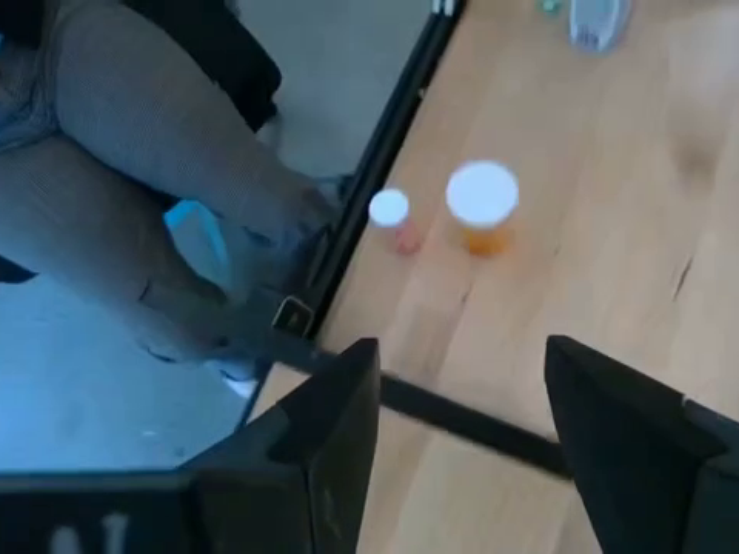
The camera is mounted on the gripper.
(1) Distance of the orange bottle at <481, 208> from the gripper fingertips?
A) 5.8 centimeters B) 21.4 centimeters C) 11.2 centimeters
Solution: B
